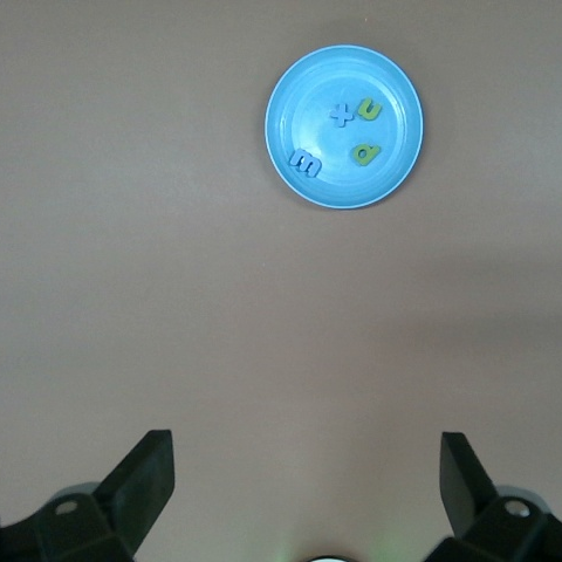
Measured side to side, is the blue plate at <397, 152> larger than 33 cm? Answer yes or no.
no

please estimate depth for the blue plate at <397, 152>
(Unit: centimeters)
58.7 cm

